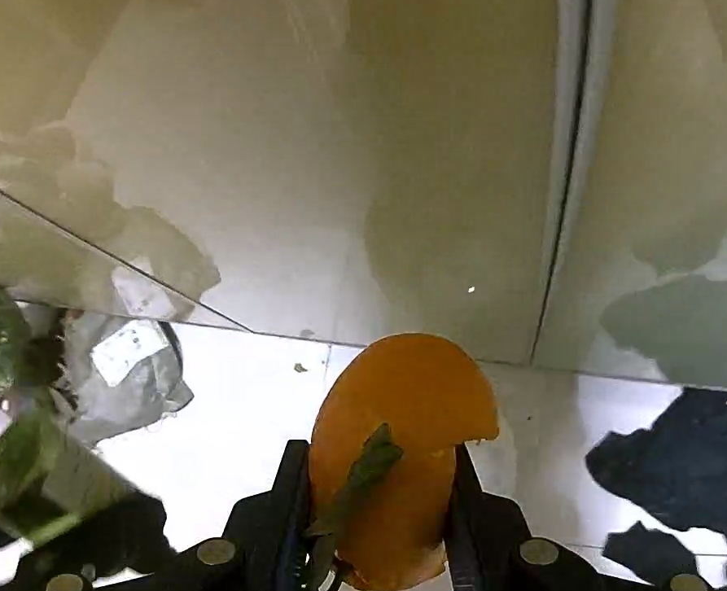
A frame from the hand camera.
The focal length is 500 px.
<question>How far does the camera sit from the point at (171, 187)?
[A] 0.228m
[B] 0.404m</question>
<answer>A</answer>
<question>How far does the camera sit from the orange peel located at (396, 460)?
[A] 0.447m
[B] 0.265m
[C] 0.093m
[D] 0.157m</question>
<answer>C</answer>
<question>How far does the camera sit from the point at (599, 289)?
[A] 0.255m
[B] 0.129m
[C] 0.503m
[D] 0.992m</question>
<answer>A</answer>
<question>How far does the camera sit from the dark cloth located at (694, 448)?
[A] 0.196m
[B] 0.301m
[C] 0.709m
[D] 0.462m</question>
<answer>D</answer>
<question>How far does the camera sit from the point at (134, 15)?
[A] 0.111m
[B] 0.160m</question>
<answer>A</answer>
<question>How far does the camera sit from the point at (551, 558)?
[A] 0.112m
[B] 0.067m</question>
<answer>B</answer>
